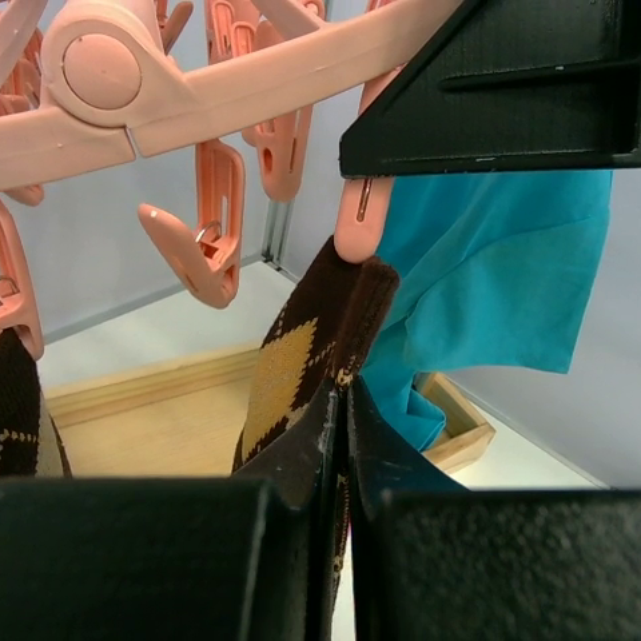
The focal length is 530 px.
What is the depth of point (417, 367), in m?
0.439
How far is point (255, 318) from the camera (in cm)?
74.6
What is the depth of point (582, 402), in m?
0.677
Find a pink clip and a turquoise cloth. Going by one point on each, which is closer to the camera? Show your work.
Pink clip: pixel (202, 257), depth ≈ 15.0 cm
Turquoise cloth: pixel (493, 253), depth ≈ 39.8 cm
Comparison: 15.0 < 39.8
Closer: pink clip
